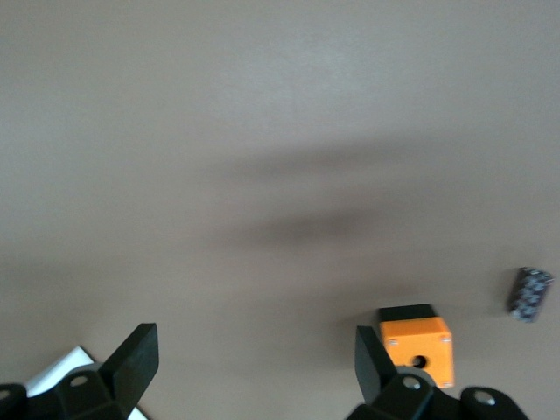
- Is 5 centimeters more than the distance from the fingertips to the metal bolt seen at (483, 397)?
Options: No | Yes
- No
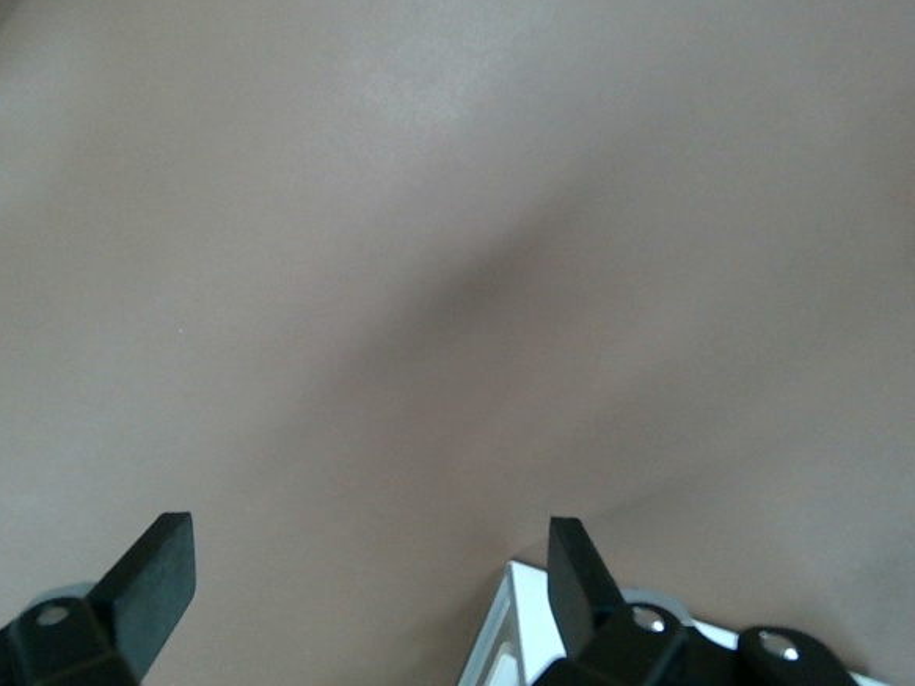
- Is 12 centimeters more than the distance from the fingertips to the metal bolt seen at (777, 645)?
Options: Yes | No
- Yes
